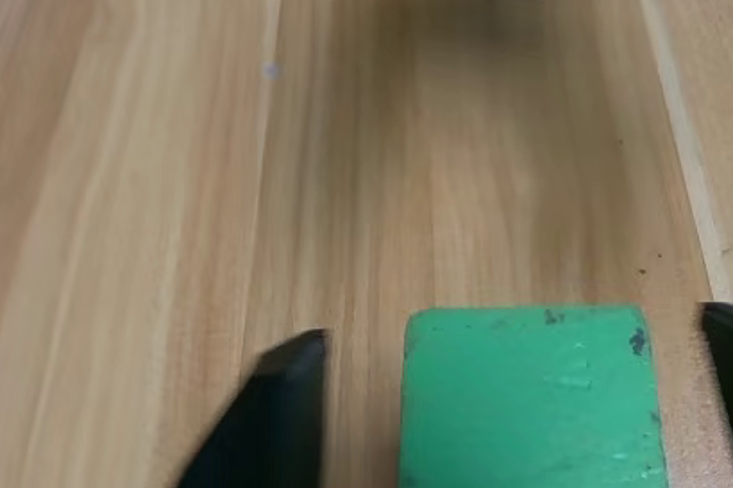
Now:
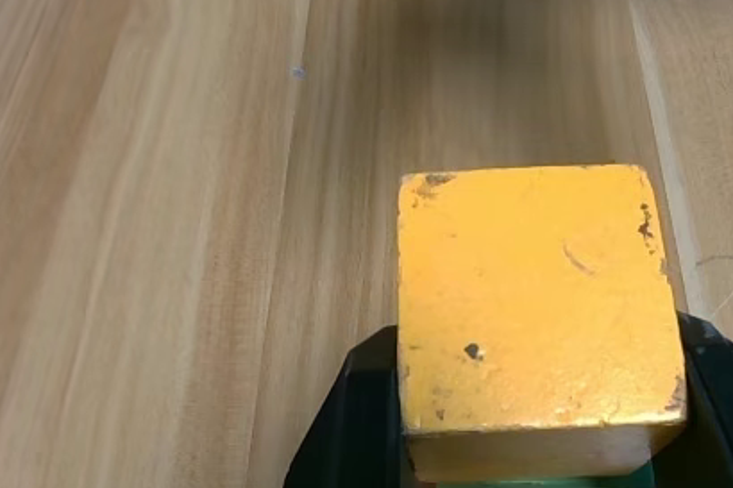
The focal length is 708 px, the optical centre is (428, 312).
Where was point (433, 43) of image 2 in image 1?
[417, 27]
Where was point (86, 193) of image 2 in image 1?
[49, 219]
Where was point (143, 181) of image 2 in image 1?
[109, 201]
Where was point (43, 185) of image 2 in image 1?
[4, 212]
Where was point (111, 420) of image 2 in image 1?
[77, 467]
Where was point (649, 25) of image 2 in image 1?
out of view
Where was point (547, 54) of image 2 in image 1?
[544, 28]
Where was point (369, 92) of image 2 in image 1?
[348, 85]
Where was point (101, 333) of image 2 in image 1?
[65, 370]
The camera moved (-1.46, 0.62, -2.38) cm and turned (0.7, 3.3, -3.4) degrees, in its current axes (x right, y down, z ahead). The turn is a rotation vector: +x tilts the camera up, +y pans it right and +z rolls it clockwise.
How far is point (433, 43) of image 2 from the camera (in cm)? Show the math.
Match in image 1: (417, 27)
Lens distortion: small
Without the rotation = (417, 27) rotated by (-0.7, -3.3, 3.4) degrees = (393, 35)
Parallax in x = 393 − 433 = -40 px
Pixels from centre = 393 − 428 = -35 px
Depth = (focal length × move right − pixels from centre × move ahead) ÷ parallax = (708 × (-1.46) − (-35) × (-2.38)) ÷ (-40) = (-1033.68 − 83.3) ÷ (-40) = -1116.98 ÷ (-40) = 27.9 cm
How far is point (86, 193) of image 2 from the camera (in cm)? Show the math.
Match in image 1: (49, 219)
Lens distortion: small
Without the rotation = (49, 219) rotated by (-0.7, -3.3, 3.4) degrees = (2, 201)
Parallax in x = 2 − 86 = -84 px
Pixels from centre = 2 − 428 = -426 px
Depth = (focal length × move right − pixels from centre × move ahead) ÷ parallax = (708 × (-1.46) − (-426) × (-2.38)) ÷ (-84) = (-1033.68 − 1013.88) ÷ (-84) = -2047.56 ÷ (-84) = 24.4 cm
